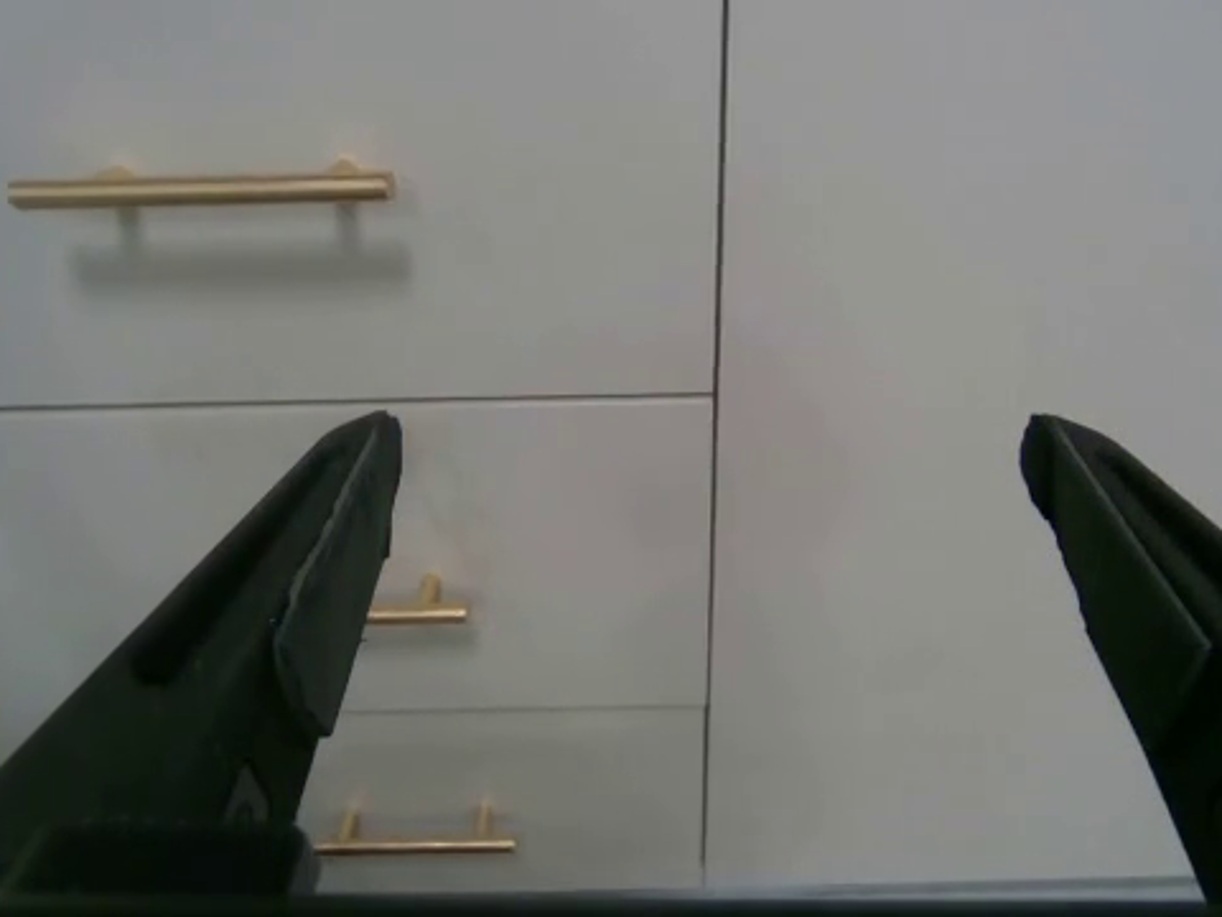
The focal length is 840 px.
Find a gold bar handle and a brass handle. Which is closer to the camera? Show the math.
Gold bar handle: pixel (431, 612), depth ≈ 46.9 cm
Brass handle: pixel (339, 187), depth ≈ 32.9 cm
Comparison: 32.9 < 46.9
Closer to the camera: brass handle
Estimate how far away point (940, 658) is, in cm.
54.0
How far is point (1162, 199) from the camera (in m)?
0.367
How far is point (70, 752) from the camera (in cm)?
7.0
